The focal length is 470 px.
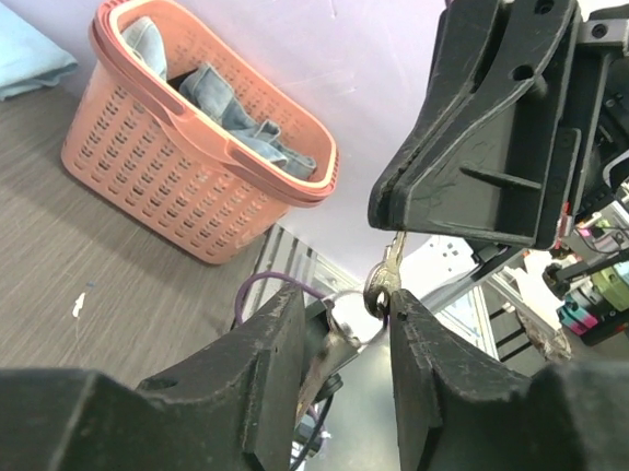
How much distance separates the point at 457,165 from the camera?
150 mm

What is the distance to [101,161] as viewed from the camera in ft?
1.76

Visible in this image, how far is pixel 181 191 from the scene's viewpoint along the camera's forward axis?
1.769 ft

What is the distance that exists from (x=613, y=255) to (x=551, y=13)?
817 millimetres

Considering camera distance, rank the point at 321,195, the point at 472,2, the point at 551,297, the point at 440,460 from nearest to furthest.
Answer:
the point at 440,460 → the point at 472,2 → the point at 321,195 → the point at 551,297

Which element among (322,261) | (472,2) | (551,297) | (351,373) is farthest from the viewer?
(551,297)

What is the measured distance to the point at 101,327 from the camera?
1.551 feet

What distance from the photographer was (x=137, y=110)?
48.8cm

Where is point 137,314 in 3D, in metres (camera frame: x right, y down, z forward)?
(-0.184, 0.082, 0.508)

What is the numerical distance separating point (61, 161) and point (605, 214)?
2.780 ft

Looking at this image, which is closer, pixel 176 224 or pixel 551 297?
pixel 176 224

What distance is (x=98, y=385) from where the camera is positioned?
0.04 metres

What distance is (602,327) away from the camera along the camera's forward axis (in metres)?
4.03

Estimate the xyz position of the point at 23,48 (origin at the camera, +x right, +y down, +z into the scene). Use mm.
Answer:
(-346, -224, 590)

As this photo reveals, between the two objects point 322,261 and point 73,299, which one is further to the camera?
point 322,261

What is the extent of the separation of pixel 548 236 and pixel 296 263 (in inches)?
23.08

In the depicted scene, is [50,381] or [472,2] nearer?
[50,381]

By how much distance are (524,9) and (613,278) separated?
186.12 inches

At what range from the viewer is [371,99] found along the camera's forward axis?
0.65 metres

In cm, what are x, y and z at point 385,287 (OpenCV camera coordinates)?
(2.2, 1.6, 14.1)

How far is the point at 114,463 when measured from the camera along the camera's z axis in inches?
1.44

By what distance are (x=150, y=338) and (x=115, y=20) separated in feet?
1.04

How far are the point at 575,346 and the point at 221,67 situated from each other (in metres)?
4.17
